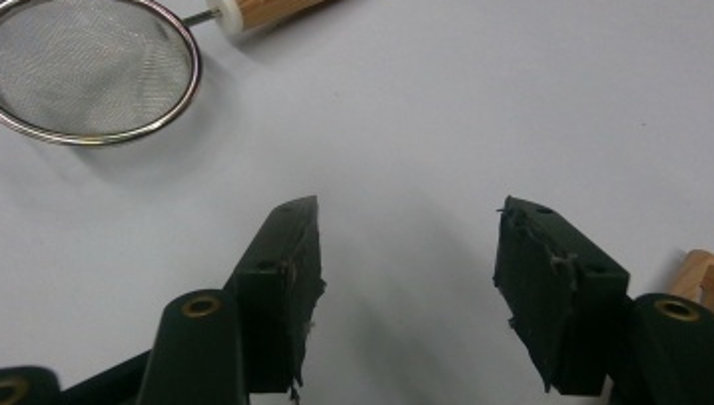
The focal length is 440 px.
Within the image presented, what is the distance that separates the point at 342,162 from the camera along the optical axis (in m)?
0.17

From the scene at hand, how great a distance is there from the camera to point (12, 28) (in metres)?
0.15

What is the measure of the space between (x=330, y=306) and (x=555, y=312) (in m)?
0.08

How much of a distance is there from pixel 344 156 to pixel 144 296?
8.6cm

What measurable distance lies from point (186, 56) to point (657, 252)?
195mm

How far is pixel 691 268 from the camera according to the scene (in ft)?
0.48

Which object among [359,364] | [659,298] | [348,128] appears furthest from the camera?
[348,128]

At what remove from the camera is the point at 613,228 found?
166 mm

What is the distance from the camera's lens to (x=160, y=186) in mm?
159

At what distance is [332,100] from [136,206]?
87 mm

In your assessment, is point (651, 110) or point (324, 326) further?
point (651, 110)

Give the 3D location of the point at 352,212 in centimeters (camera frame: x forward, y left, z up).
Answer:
(16.0, 0.2, -0.4)

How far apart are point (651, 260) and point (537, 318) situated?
0.11 meters

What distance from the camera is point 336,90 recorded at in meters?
0.19

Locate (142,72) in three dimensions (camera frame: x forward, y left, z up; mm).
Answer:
(180, 87, 53)

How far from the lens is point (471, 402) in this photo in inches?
5.16

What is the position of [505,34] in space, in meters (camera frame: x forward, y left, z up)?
(0.217, -0.075, 0.084)

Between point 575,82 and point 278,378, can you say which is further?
point 575,82

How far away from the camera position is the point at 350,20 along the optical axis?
212mm

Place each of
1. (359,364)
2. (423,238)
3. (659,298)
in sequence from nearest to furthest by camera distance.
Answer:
1. (659,298)
2. (359,364)
3. (423,238)

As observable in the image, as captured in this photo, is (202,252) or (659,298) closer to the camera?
(659,298)

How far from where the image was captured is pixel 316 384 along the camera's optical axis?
13.0cm
